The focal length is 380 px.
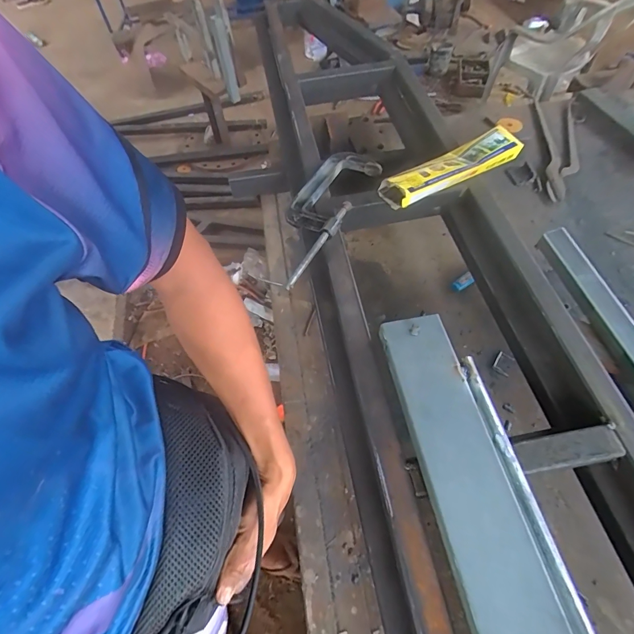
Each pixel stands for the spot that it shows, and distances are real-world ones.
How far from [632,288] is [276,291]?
28.81 inches

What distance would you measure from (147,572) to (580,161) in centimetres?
120.8

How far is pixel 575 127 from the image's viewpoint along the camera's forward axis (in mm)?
1091

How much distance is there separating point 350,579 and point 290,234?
691 mm

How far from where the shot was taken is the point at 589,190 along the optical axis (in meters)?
0.940

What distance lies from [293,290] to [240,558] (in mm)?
528

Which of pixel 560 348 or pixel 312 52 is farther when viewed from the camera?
pixel 312 52

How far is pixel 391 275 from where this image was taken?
84.6cm

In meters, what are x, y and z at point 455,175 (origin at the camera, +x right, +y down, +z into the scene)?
(0.267, -0.275, 0.735)

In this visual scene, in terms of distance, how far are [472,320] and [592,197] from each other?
0.509m

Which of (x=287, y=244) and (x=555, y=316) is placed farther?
(x=287, y=244)

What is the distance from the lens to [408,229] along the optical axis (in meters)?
0.875

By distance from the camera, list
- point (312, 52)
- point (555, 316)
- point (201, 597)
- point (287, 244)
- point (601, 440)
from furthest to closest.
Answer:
point (312, 52) → point (287, 244) → point (555, 316) → point (601, 440) → point (201, 597)

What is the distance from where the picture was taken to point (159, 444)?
0.340 m

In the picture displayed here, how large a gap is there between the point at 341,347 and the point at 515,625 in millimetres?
372

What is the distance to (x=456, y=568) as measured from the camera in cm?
40.4

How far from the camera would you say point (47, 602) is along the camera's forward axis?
22.1 cm

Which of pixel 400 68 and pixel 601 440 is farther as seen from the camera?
pixel 400 68

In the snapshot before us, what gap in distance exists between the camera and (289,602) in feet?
3.587

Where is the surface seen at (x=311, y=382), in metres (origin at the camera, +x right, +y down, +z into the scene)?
(-0.010, 0.121, 0.697)

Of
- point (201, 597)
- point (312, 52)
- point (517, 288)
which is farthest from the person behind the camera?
point (312, 52)

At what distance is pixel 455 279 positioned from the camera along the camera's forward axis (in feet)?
2.626

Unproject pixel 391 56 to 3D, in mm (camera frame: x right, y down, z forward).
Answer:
(205, -720, 1048)
